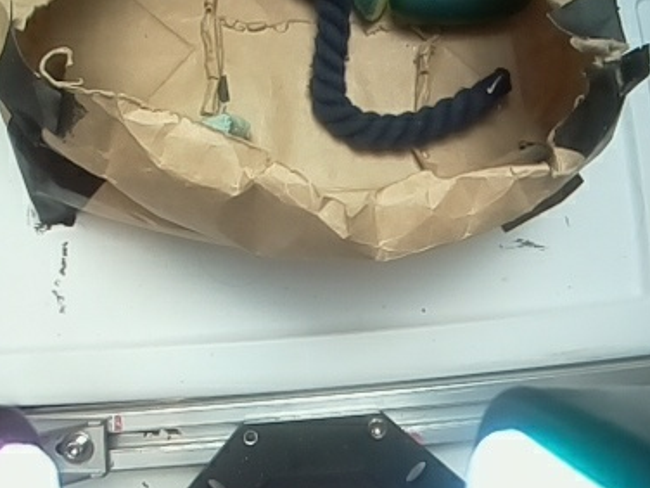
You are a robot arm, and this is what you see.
Give the depth of the spot at pixel (649, 314) relative to the camera. -> 289 mm.
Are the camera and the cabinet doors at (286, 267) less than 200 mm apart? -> The camera can't see the cabinet doors from here.
Point to a white counter. -> (289, 319)
